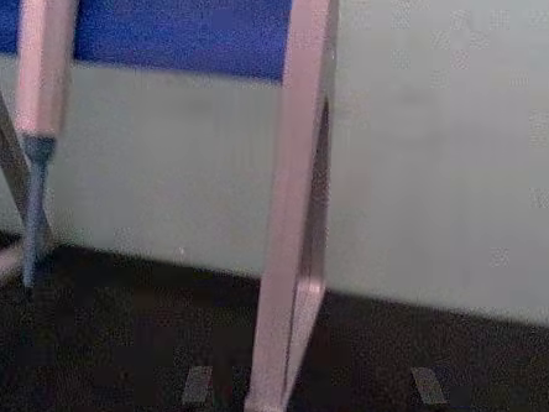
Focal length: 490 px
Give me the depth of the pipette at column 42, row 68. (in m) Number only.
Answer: 0.285
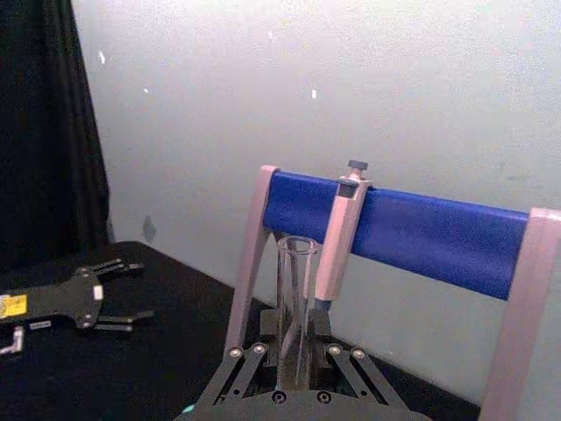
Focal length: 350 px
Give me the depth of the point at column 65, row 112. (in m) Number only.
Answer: 0.864
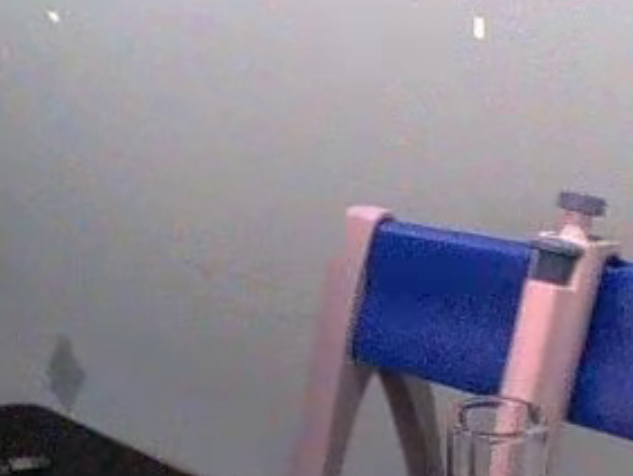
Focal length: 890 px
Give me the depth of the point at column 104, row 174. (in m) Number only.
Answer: 0.784
